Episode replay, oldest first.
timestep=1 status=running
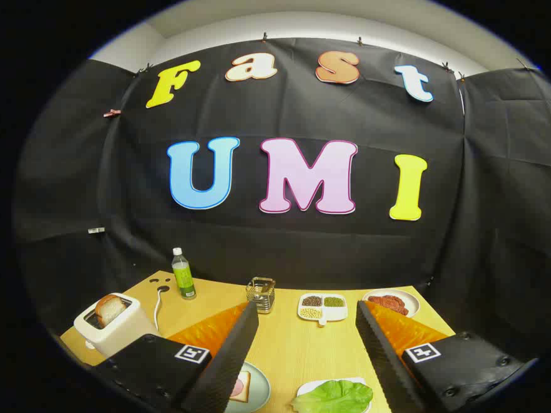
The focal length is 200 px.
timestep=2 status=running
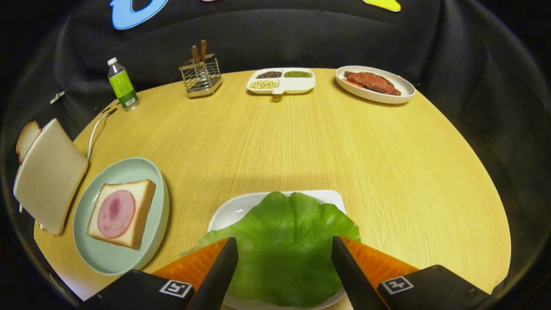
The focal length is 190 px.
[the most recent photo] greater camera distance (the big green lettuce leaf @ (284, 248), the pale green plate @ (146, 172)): The pale green plate
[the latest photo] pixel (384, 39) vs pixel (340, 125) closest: Pixel (340, 125)
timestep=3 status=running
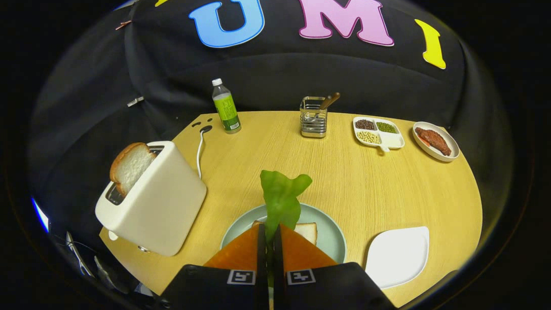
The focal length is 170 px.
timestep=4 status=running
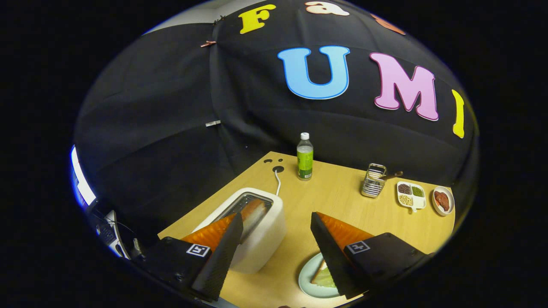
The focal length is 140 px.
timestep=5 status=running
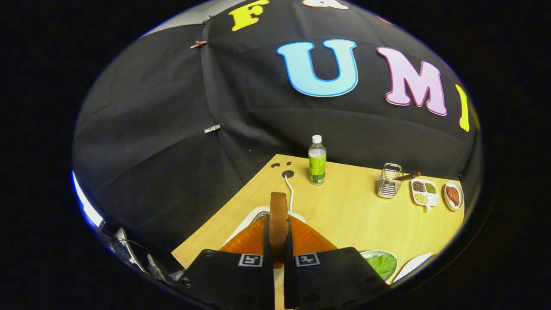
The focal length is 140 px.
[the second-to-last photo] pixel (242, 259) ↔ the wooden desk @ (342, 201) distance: 40.8 centimeters
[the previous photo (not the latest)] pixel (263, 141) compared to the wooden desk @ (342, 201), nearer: The wooden desk @ (342, 201)
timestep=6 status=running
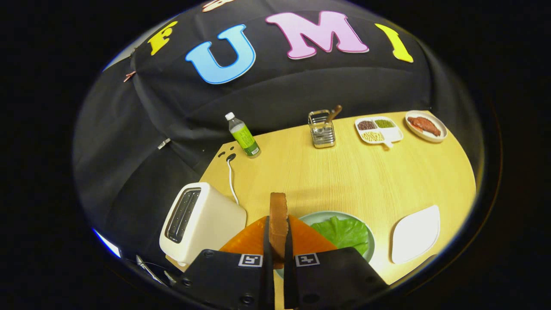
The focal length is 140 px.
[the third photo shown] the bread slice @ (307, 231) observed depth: 24.3 centimeters
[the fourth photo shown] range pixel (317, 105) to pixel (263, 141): 41.9 centimeters
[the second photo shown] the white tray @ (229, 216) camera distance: 19.3 centimeters
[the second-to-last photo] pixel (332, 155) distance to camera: 67.3 centimeters
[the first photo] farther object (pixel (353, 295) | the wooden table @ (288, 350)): Pixel (353, 295)
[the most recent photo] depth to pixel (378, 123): 42.0 centimeters
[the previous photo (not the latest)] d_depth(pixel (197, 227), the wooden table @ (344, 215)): 28.8 centimeters
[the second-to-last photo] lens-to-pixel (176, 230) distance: 56.1 centimeters
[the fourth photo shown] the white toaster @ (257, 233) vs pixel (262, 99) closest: The white toaster @ (257, 233)
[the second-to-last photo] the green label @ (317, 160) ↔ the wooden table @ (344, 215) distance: 23.4 centimeters
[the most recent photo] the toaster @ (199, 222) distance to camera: 18.9 centimeters
